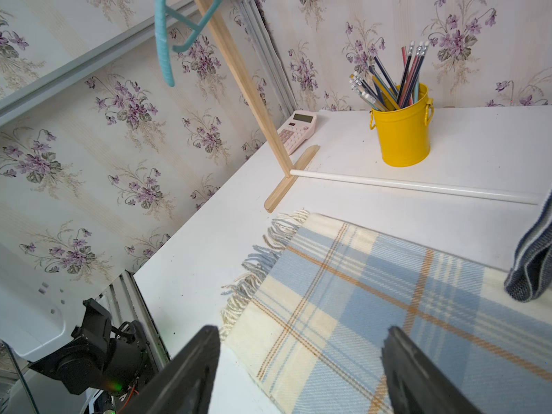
Tell me the distance from the camera to the surface at column 402, row 346. [cm] Use a full sentence. The distance from the camera to the surface at column 402, row 346 is 7.3 centimeters.
Estimate how far from the lens the surface at column 99, row 125 is. [cm] Use a full sentence. The picture puts the surface at column 99, row 125 at a depth of 58.4 centimeters.
How far from the camera would you say the surface at column 96, row 232 is, in cm? Use a full sentence. The distance between the lens and the surface at column 96, row 232 is 62.7 centimeters.
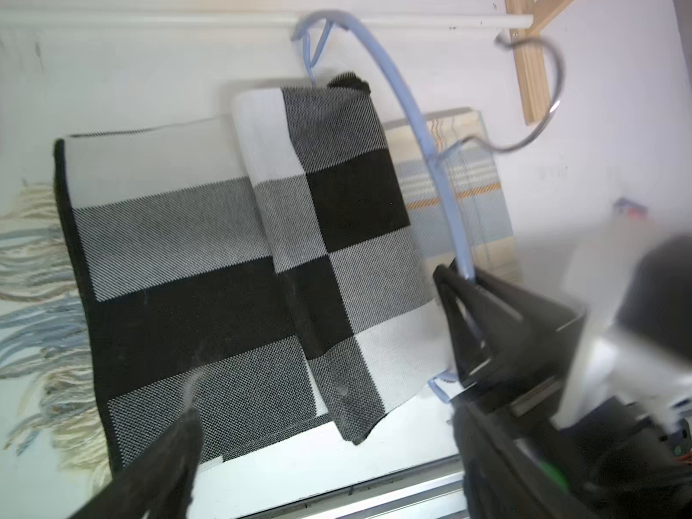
Tell me the distance from the camera to the surface at column 398, row 203. [cm] Use a full sentence. The distance from the camera to the surface at column 398, row 203 is 29.8 centimeters.
Estimate how far from the lens the surface at column 68, row 246 is. [cm] Use a full sentence. The picture puts the surface at column 68, row 246 at a depth of 23.2 centimeters.
How far from the camera would you say the surface at column 49, row 365 is, in cm? Use a full sentence. The distance between the lens and the surface at column 49, row 365 is 25.1 centimeters.
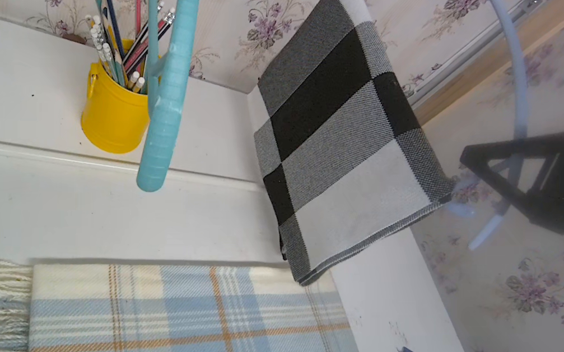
Tell me the distance from the camera to the surface at column 101, row 160. [cm] Use a full sentence. The distance from the camera to the surface at column 101, row 160 is 47.1 centimeters.
Estimate how far from the lens the surface at column 211, row 159 is. [cm] Use a full sentence. The picture puts the surface at column 211, row 159 at a depth of 61.1 centimeters.
How far from the camera would you say the surface at column 202, row 324 is, in cm? Use a full sentence. The distance between the lens and the surface at column 202, row 324 is 43.7 centimeters.
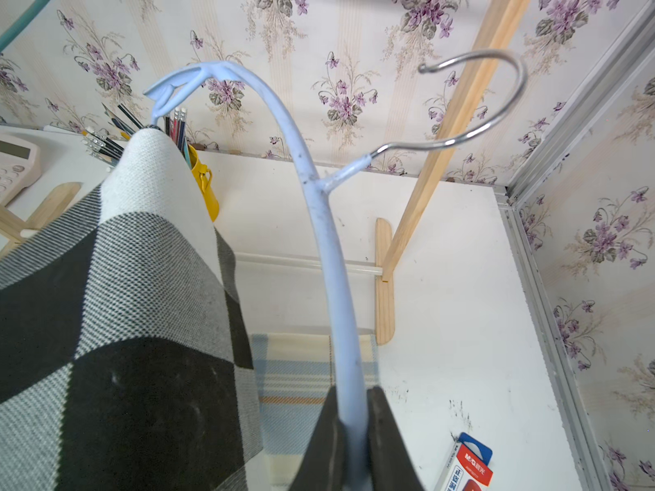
Tell me the distance from the camera to the surface at column 50, row 440. [cm] Use a full sentence. The distance from the camera to the surface at column 50, row 440 is 11.1 centimeters.
Estimate how far from the lens the surface at column 454, row 279 is. [cm] Use a full sentence. The picture puts the surface at column 454, row 279 at a depth of 48.9 centimeters.
How far from the camera would you say the surface at column 642, row 231 is, in cm? Use a full sentence. The distance between the lens and the surface at column 642, row 231 is 37.3 centimeters.
